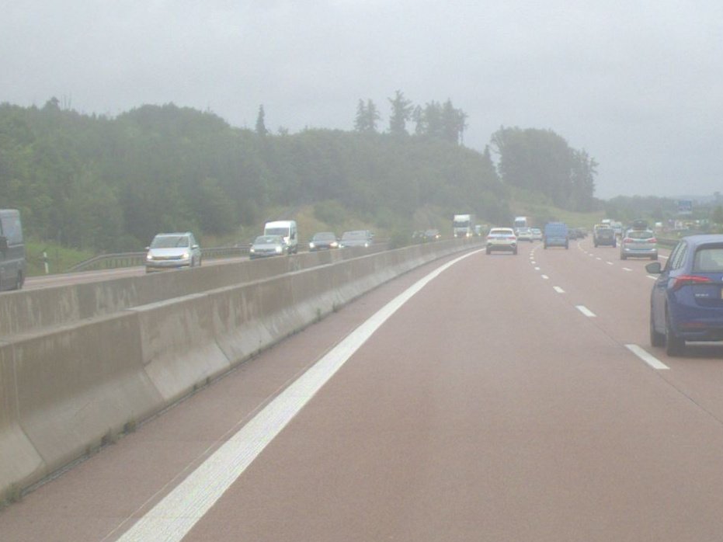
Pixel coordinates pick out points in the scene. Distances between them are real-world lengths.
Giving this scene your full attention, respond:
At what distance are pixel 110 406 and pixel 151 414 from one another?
1.14 m

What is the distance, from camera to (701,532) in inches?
530

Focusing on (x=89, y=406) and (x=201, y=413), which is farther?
(x=201, y=413)

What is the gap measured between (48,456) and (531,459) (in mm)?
3757

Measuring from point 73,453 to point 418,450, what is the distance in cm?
287

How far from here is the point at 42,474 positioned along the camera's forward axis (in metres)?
14.8

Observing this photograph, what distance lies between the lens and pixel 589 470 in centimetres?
1686

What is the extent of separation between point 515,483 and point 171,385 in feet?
19.7

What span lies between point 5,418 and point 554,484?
343 cm

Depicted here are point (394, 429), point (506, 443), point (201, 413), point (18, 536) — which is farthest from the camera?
point (201, 413)

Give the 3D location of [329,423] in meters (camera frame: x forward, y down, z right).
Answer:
(20.58, 1.17, -0.25)

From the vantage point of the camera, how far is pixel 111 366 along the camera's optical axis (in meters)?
18.6

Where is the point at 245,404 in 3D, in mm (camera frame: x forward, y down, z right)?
(22791, 1130, -989)

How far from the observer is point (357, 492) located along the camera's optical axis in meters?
15.3

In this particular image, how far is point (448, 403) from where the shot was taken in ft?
75.8

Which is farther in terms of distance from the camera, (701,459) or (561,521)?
(701,459)

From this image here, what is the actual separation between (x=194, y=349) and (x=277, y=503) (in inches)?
368

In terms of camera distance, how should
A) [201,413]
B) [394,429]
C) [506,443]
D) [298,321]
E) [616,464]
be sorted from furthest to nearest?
[298,321], [201,413], [394,429], [506,443], [616,464]

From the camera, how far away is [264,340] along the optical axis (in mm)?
29927

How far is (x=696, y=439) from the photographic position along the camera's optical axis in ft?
63.1

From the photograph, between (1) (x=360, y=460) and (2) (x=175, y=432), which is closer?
(1) (x=360, y=460)

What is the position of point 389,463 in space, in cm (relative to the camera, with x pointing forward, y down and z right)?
(1728, 124, 18)

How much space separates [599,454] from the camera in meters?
18.1
